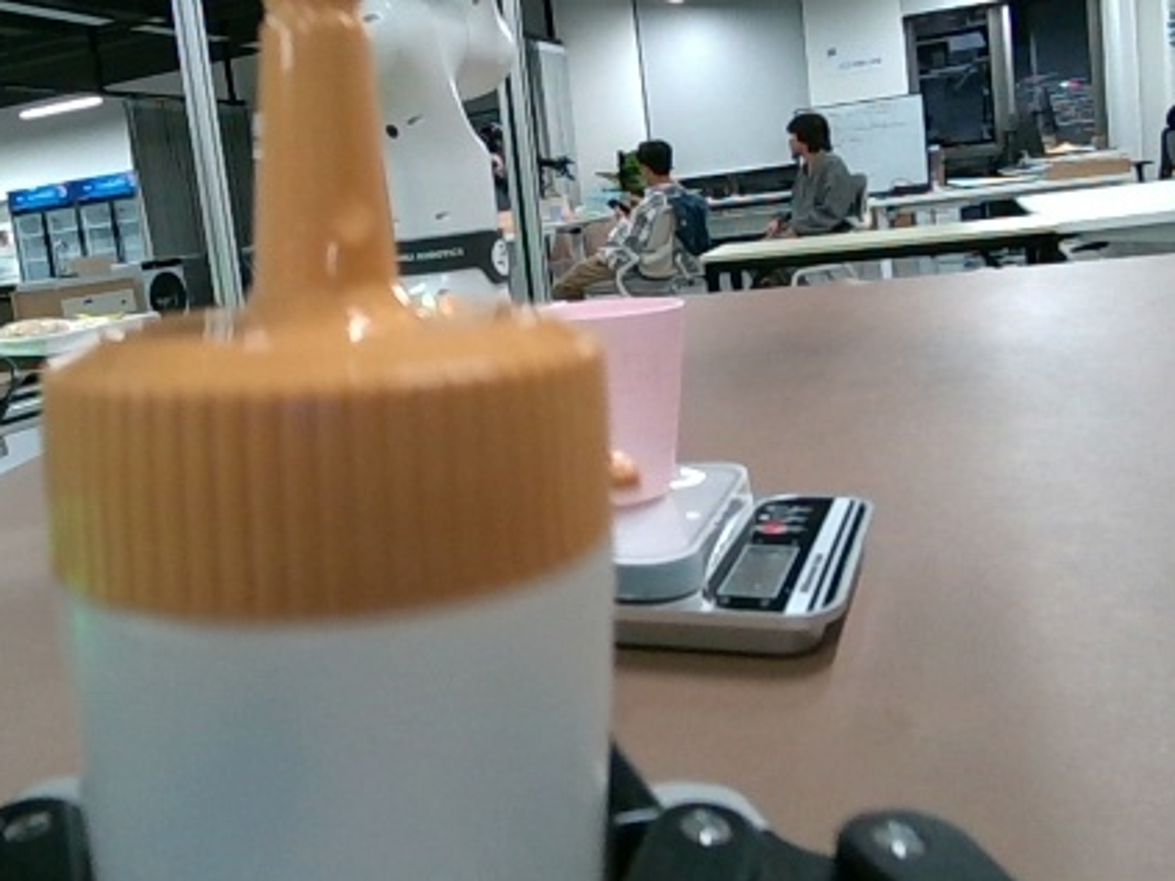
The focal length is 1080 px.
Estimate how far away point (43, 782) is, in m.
0.352
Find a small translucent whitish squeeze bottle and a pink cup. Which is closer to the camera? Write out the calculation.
Small translucent whitish squeeze bottle: at (329, 509), depth: about 8.1 cm
Pink cup: at (637, 332), depth: about 43.8 cm
Compare the depths: 8.1 < 43.8
Answer: small translucent whitish squeeze bottle
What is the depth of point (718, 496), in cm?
46.8
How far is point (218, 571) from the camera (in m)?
0.081
